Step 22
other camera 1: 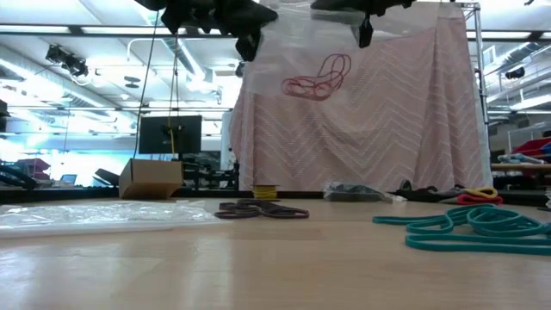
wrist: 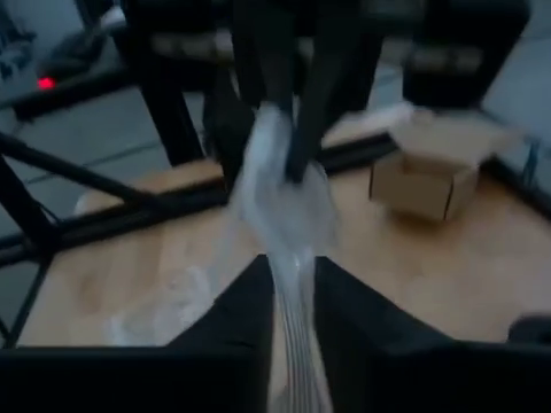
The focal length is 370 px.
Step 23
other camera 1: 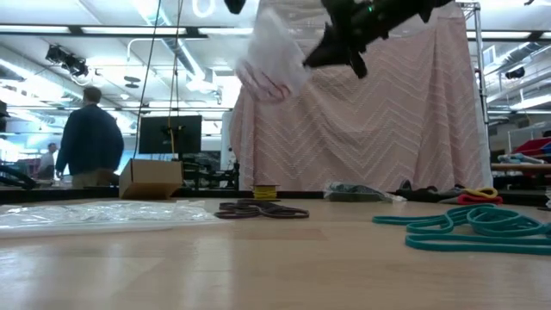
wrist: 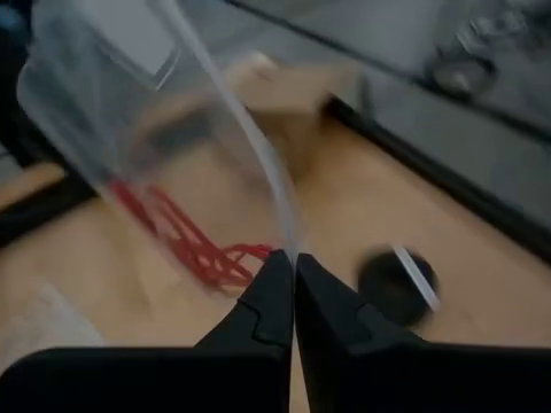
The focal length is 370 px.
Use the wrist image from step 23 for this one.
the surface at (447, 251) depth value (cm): 37.9
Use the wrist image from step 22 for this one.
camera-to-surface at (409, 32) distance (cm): 18.1
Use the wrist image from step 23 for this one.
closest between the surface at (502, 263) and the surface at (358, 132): surface at (502, 263)
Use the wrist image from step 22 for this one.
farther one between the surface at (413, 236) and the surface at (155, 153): surface at (155, 153)
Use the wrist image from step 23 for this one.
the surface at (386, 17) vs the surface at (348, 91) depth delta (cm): 176.6
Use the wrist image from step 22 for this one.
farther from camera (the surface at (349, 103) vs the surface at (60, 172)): surface at (60, 172)
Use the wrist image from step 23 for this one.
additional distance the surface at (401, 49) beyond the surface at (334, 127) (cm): 148.7
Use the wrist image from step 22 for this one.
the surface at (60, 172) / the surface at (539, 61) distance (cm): 289.9
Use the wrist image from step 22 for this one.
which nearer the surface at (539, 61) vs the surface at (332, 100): surface at (332, 100)
